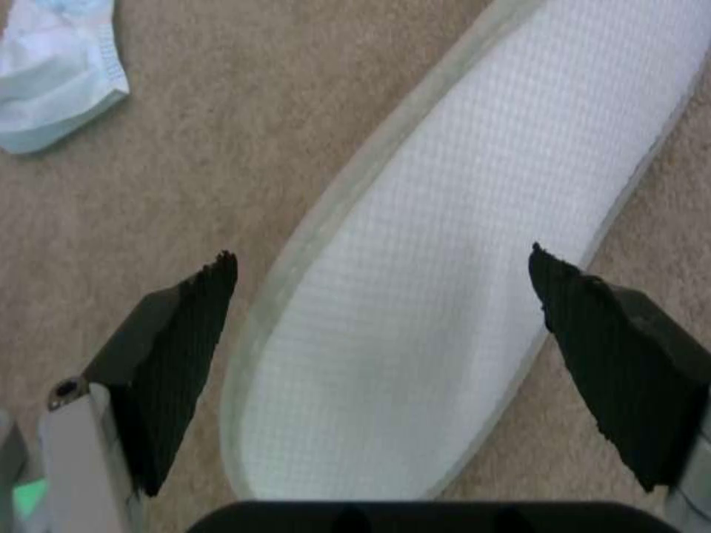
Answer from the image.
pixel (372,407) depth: 141 millimetres
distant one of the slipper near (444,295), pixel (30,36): pixel (30,36)
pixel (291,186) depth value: 215 millimetres
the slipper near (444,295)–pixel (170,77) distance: 219 millimetres
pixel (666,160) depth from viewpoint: 174 millimetres
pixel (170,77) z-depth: 243 millimetres
